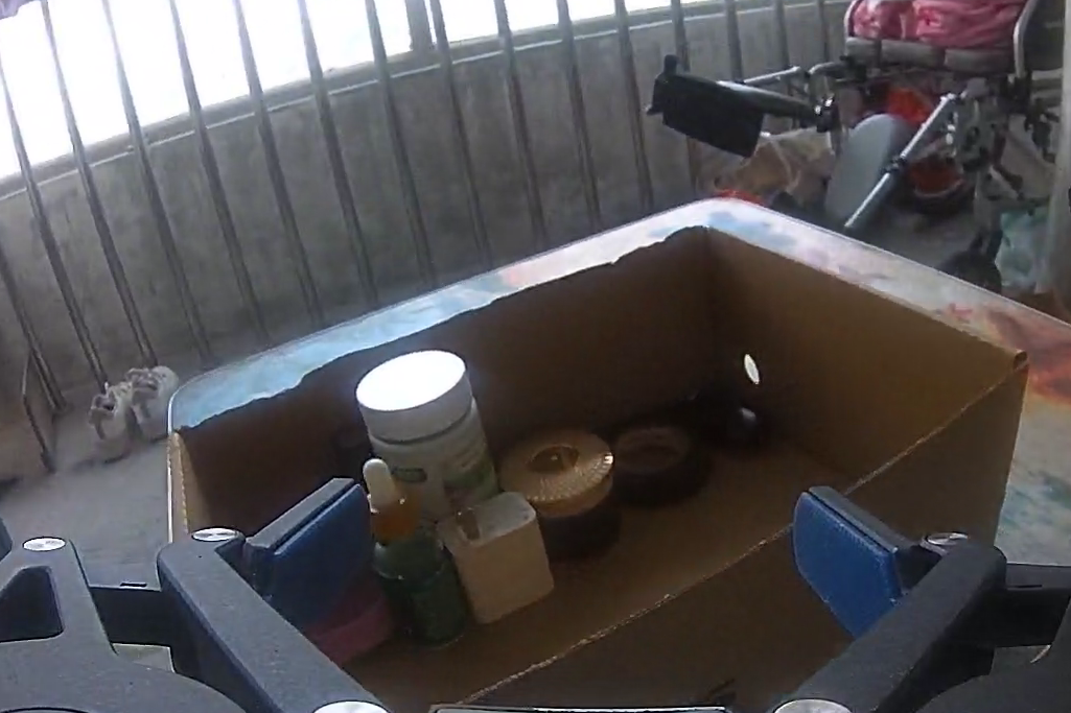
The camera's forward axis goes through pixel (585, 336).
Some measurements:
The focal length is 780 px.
(1) where is the white-lidded jar relative to the camera? answer as x, y, z in centimeters, using x right, y down, z forward.
Solution: -8.1, 5.0, 37.2
